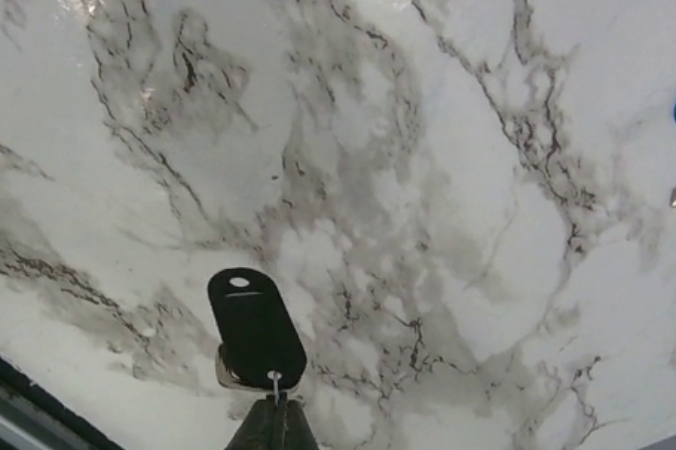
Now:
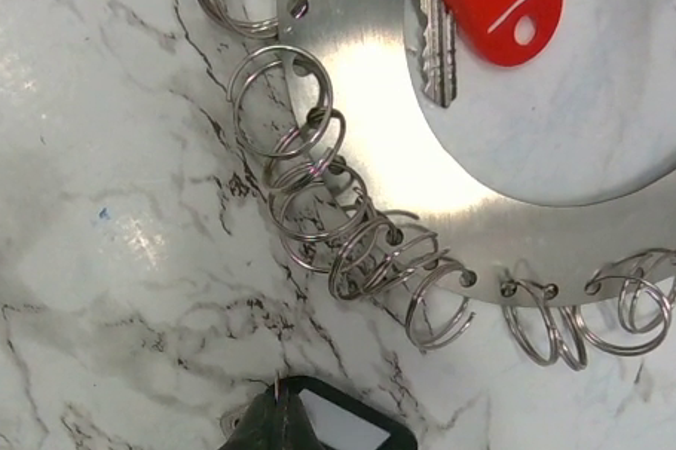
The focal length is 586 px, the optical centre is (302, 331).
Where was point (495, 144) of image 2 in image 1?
out of view
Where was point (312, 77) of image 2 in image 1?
out of view
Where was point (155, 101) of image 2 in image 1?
out of view
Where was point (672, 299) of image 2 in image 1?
out of view
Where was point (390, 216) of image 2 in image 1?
out of view
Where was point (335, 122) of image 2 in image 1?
out of view
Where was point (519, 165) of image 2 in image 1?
out of view
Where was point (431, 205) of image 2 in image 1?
out of view
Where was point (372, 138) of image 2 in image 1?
out of view
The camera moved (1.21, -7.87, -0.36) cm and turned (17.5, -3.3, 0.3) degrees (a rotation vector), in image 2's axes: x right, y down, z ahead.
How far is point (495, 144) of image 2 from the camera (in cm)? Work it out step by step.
Same point in image 1: out of view, so can't triangulate
Estimated depth: about 13.9 cm
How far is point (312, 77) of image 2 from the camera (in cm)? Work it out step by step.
Same point in image 1: out of view, so can't triangulate
Estimated depth: about 12.8 cm
